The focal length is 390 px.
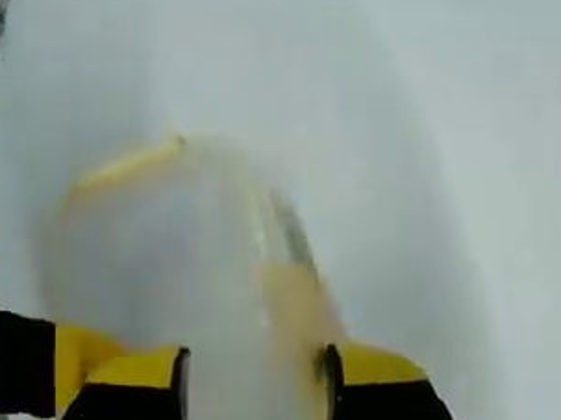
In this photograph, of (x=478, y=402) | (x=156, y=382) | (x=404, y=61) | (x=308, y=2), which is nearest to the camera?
(x=156, y=382)

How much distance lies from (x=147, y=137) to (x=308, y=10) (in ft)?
0.447

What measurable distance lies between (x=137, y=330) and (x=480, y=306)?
0.636 feet

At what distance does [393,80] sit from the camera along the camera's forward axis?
211 millimetres

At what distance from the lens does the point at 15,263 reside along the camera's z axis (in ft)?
0.839

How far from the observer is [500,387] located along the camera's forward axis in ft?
0.550

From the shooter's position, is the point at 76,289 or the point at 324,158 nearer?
the point at 324,158

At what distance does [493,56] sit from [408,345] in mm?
171

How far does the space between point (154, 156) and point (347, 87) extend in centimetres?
12.7

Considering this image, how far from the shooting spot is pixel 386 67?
214 millimetres

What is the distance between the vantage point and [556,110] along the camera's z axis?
7.22 inches

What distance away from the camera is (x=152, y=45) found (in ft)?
0.847

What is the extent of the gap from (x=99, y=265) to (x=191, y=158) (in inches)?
3.73

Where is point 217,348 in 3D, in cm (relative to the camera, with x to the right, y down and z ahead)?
(-3.4, 7.8, 20.8)

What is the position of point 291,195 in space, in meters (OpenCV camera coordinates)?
(0.006, -0.008, 0.214)

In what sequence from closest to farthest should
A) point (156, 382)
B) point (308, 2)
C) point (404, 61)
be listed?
point (156, 382) < point (404, 61) < point (308, 2)

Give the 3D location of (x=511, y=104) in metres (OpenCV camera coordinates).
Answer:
(0.134, -0.056, 0.191)

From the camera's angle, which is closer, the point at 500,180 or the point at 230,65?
the point at 500,180

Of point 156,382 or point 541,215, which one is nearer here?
point 156,382

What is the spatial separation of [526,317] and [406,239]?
8.1 centimetres

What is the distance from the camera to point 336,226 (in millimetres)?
205

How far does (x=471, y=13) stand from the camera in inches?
8.09

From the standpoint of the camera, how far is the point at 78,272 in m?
0.239
